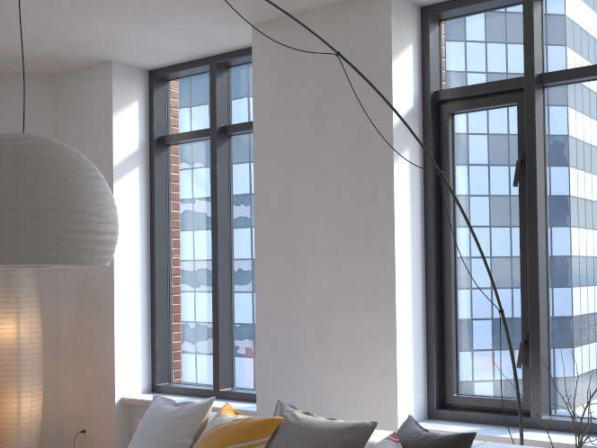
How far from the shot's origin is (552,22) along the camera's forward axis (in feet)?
14.3

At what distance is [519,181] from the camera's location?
435 centimetres

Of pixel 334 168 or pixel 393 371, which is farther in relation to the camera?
pixel 334 168

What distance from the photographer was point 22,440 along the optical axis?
18.0 ft

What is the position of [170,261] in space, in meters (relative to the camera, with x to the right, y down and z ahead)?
(-0.96, 0.28, 6.03)

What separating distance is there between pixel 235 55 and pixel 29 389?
2.70m

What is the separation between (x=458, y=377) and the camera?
4.56 m

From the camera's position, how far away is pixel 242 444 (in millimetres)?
3406

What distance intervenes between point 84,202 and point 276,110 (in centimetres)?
253

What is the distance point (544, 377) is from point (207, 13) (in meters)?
2.85

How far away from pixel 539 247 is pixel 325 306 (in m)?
1.24

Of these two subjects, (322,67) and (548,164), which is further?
(322,67)

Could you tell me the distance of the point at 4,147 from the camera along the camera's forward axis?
8.09ft

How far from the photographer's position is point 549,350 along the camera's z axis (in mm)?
4246

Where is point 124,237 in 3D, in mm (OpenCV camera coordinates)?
(-1249, 97, 5804)

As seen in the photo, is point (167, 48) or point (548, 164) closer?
point (548, 164)

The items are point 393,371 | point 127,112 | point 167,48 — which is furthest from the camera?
point 127,112

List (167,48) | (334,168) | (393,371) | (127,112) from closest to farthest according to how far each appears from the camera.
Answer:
1. (393,371)
2. (334,168)
3. (167,48)
4. (127,112)

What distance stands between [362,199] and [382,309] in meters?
0.63

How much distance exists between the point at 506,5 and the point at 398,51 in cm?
67

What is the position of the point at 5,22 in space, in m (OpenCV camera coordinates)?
(-1.77, -1.22, 4.98)

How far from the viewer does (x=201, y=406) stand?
12.3 ft

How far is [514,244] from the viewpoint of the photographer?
173 inches
